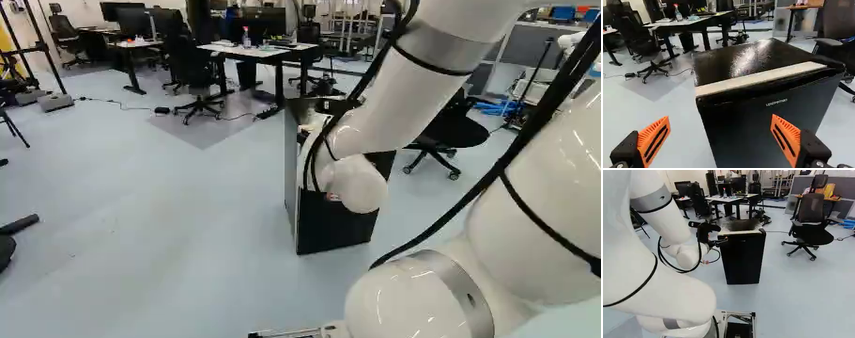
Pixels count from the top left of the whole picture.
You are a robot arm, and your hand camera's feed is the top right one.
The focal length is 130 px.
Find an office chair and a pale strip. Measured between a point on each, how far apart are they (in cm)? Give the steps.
Office chair: at (848, 50), depth ≈ 124.1 cm
Pale strip: at (759, 78), depth ≈ 40.2 cm
Difference in the image plane ≈ 119.4 cm
Depth difference = 124.1 - 40.2 = 83.9 cm
Straight-line distance = √(difference in the image plane² + depth difference²) = √(119.4² + 83.9²) = 145.9 cm
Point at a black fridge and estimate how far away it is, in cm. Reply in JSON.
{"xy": [732, 61], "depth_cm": 53.2}
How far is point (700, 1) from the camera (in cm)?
224.0
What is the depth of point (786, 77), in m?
0.39
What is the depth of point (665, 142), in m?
1.21
